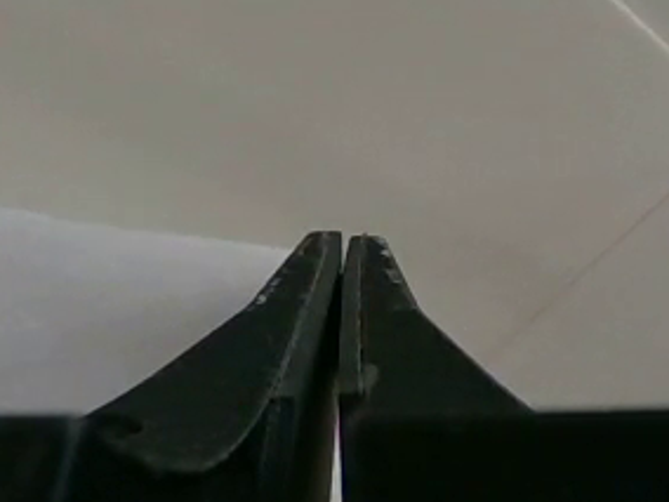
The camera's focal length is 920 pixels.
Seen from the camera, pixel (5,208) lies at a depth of twenty-seven inches.
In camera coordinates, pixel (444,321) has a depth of thirty-eight inches.
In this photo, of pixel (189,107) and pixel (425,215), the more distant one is pixel (425,215).
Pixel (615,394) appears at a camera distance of thirty-six inches.
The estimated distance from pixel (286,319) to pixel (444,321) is thirty-four inches.
